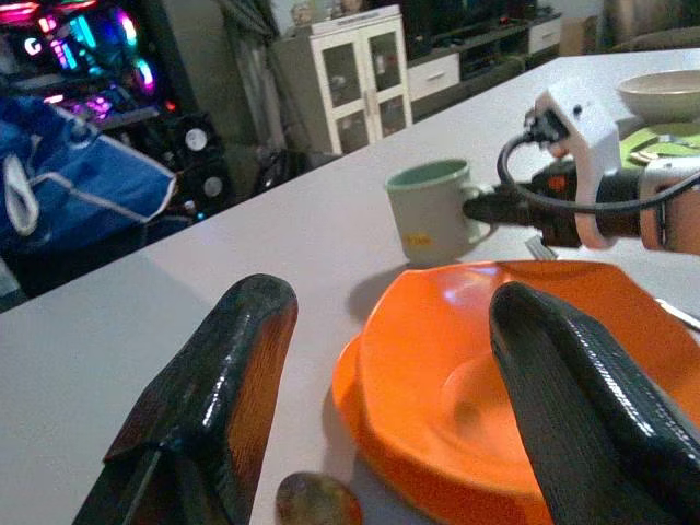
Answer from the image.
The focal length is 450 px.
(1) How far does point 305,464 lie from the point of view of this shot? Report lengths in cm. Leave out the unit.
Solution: 27.1
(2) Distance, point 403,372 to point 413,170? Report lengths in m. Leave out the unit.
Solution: 0.226
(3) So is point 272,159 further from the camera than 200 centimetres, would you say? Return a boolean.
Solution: false
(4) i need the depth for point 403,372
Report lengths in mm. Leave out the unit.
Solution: 275
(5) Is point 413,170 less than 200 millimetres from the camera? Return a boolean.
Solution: false
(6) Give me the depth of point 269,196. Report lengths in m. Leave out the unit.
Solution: 0.720
